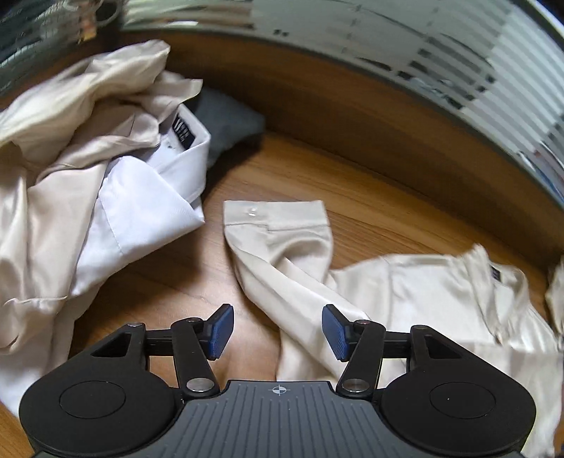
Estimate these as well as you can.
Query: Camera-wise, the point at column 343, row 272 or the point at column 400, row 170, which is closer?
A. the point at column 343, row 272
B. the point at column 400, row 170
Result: A
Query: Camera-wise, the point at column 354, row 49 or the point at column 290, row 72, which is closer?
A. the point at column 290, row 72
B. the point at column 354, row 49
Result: B
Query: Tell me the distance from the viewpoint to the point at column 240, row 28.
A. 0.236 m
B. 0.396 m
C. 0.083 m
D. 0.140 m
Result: A
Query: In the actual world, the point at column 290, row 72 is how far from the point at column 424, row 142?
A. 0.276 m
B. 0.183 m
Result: B
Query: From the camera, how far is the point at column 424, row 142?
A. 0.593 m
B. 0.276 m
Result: B
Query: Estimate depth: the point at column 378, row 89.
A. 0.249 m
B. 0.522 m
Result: A
